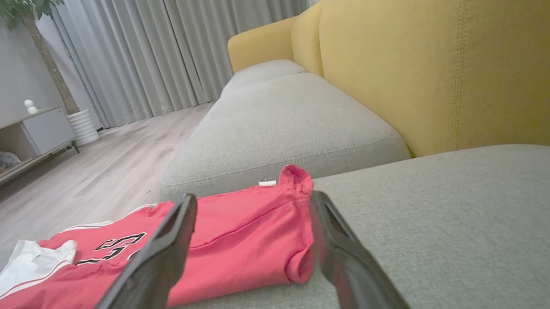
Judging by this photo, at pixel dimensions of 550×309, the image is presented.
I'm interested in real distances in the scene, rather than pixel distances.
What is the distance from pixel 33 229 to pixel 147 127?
1903 mm

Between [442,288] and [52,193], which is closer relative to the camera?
[442,288]

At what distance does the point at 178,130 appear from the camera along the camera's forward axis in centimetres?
253.3

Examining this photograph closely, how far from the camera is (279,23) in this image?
2.665 m

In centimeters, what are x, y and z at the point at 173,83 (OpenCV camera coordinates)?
(-129.4, -89.8, 351.8)

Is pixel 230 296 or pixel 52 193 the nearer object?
pixel 230 296

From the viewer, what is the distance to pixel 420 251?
0.738ft

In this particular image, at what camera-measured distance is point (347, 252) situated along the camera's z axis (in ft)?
0.259

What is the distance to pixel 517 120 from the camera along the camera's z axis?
0.477 meters

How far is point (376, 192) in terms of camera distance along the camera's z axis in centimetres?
32.4

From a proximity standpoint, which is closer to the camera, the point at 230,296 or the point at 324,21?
the point at 230,296

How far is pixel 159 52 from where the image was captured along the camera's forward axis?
3.383m

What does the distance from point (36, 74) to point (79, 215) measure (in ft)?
7.628

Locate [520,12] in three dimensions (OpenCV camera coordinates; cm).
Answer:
(34.4, -19.9, 42.1)

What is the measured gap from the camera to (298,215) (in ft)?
0.830

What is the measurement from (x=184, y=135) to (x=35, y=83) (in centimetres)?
181.5

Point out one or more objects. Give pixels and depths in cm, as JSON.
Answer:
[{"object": "white ribbed pot", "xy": [82, 125], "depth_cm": 286.4}]

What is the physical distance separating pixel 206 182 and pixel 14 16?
3.321 m
